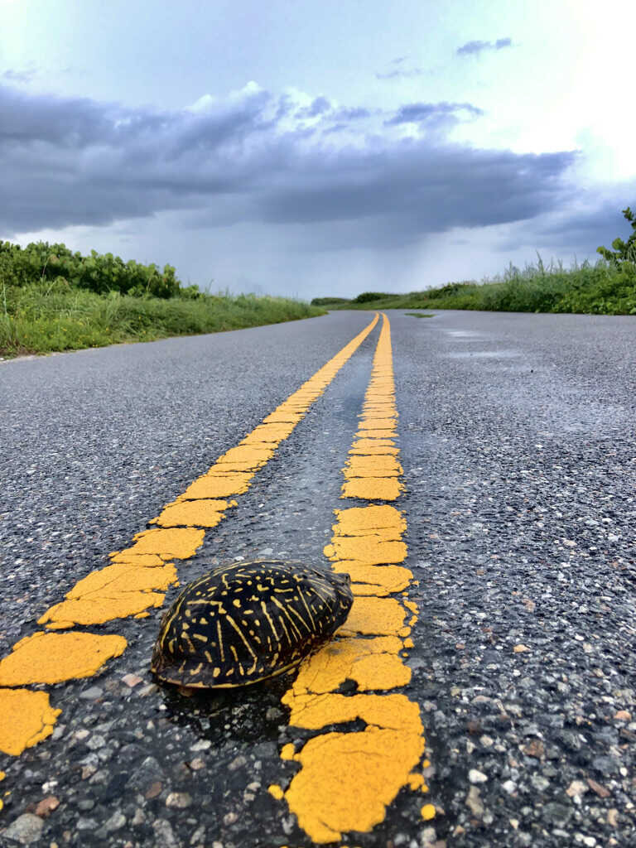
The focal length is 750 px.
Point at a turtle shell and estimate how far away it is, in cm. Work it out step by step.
Position in the image: (249, 623)
Edge pixels: (152, 658), (349, 587)
Size in pixels = √((349 − 152)² + (658 − 587)²) = 209 px
Physical size ≈ 13.0 cm
Depth = focal length × physical size / size in pixels = 750 × 13.0 / 209 = 46.7 cm
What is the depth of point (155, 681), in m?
0.452
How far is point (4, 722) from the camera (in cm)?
42.0
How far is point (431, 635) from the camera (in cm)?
48.3
